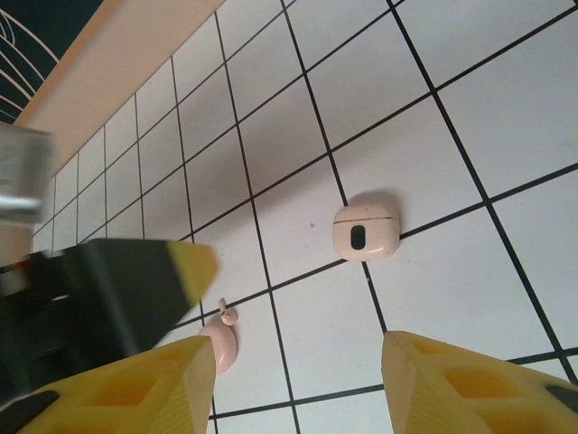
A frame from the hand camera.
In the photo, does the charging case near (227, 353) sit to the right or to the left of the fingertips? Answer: left
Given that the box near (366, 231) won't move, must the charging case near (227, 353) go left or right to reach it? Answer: right
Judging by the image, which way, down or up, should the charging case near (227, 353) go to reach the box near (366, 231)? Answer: up
